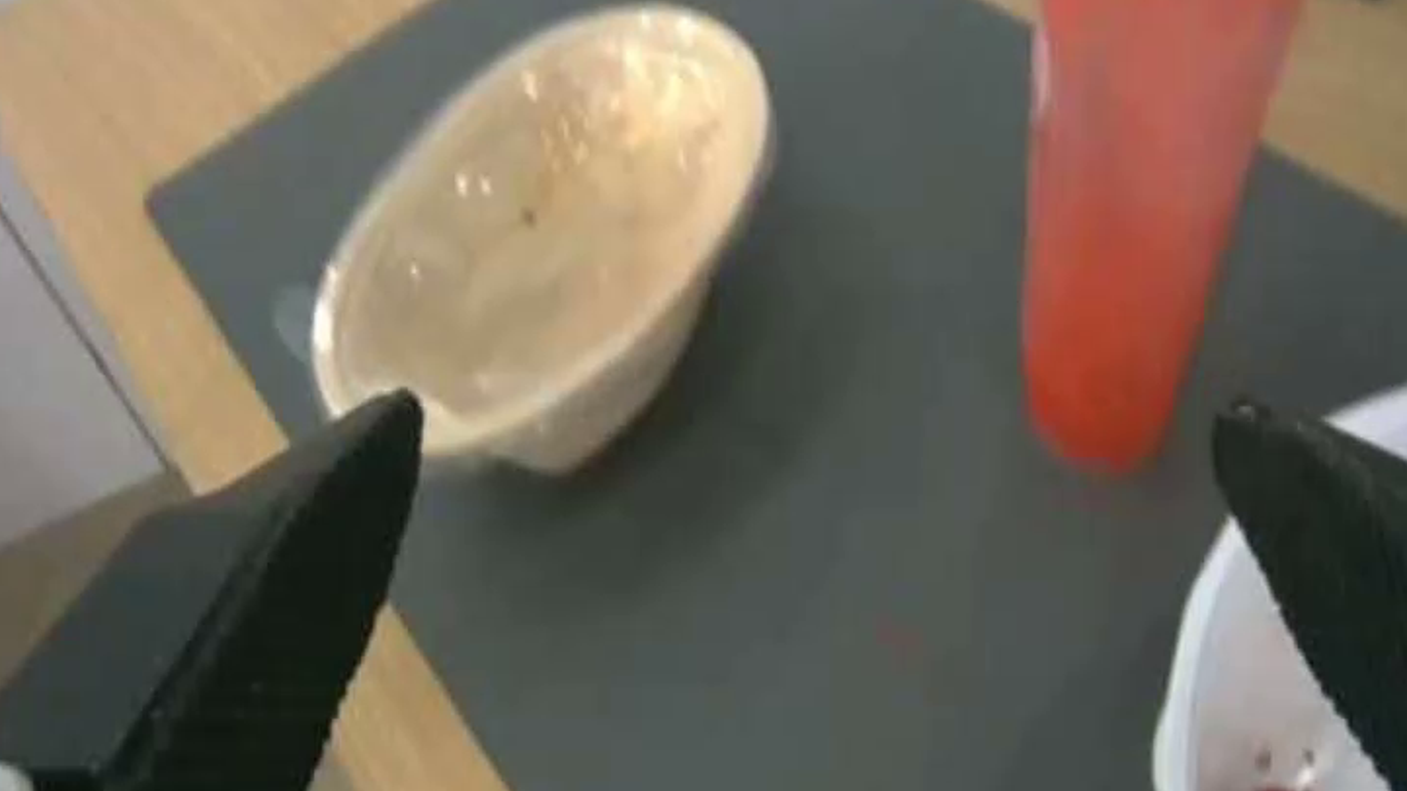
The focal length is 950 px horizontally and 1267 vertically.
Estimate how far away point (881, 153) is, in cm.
47.4
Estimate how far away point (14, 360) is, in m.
1.31
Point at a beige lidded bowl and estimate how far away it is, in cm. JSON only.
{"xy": [551, 231], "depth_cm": 42.4}
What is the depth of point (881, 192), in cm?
46.1
